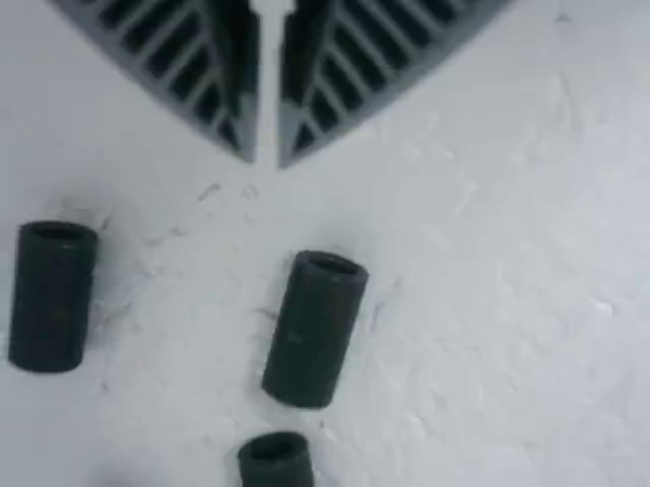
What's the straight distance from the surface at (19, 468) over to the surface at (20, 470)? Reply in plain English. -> approx 1 mm
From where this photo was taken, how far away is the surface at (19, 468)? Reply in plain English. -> Around 186 mm.
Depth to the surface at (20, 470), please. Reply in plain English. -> It's roughly 186 mm from the lens.
